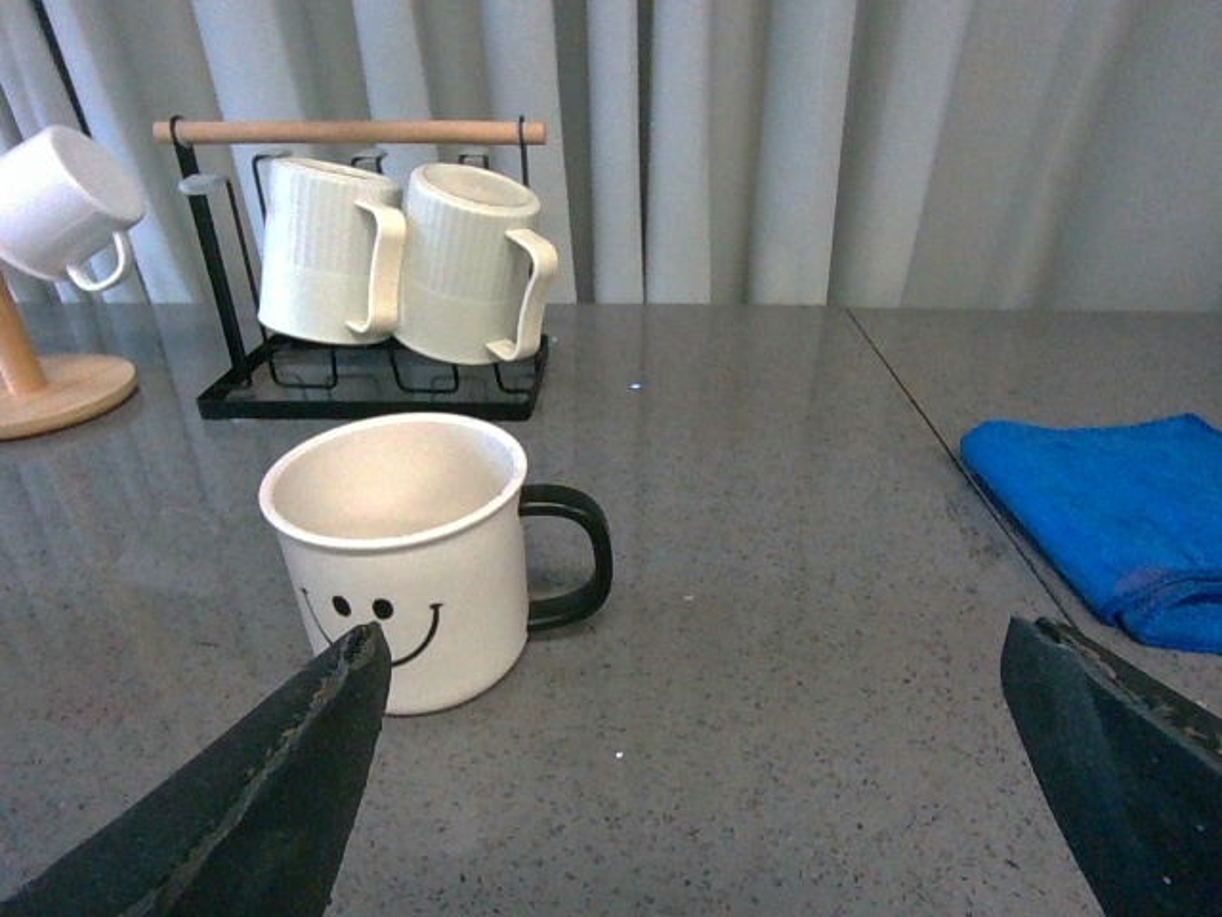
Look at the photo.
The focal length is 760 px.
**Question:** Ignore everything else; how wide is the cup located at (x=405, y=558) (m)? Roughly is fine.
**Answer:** 0.11 m

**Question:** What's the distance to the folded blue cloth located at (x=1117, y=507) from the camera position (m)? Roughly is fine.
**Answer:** 0.38 m

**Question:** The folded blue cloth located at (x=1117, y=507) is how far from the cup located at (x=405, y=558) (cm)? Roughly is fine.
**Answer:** 35 cm

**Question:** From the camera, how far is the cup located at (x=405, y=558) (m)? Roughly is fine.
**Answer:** 0.25 m

